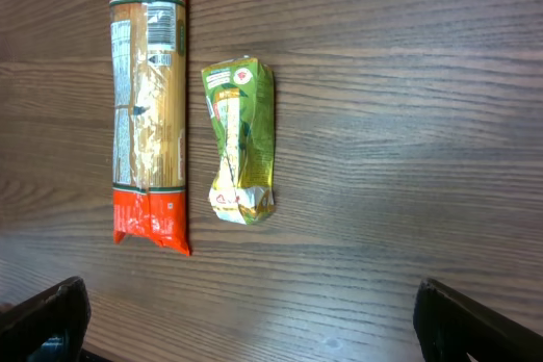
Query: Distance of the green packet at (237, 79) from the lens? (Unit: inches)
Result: 10.8 in
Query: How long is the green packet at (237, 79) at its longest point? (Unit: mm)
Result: 138 mm
